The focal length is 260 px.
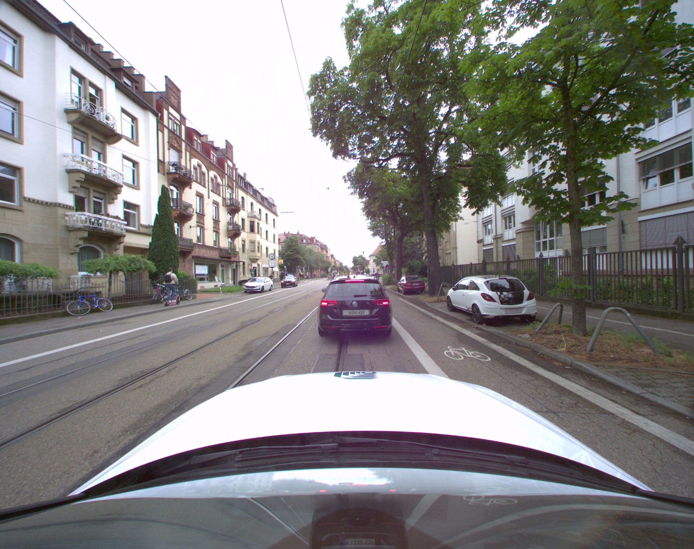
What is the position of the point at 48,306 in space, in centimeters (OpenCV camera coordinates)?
(-1437, 157, 1231)

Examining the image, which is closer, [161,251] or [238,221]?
[161,251]

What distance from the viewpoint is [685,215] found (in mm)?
11409

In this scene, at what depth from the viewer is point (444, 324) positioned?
796 cm

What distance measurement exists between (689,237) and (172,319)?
21.8 m

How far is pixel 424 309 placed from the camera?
1141 centimetres

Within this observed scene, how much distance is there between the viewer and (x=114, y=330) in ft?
26.1

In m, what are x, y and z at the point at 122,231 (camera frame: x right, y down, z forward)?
(-16.15, -2.89, 18.25)

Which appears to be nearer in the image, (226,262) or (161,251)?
(161,251)

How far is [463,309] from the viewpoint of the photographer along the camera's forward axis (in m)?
9.27

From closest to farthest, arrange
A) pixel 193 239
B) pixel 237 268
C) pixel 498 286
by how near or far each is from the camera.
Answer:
pixel 498 286, pixel 193 239, pixel 237 268

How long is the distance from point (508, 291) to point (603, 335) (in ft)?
8.35

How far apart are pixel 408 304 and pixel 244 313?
7.72 metres

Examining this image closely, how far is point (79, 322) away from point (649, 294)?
18.5 metres

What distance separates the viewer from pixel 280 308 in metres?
12.2

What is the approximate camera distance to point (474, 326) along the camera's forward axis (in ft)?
25.4

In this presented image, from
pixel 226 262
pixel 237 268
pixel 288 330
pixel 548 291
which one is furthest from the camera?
pixel 237 268

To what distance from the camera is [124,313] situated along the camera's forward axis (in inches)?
436

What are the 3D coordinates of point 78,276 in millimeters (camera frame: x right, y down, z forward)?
(-16268, 226, 15478)

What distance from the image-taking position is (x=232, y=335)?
6762mm

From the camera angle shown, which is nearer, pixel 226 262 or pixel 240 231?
pixel 226 262

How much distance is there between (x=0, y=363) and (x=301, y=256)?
7400 cm

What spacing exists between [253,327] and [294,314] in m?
2.58
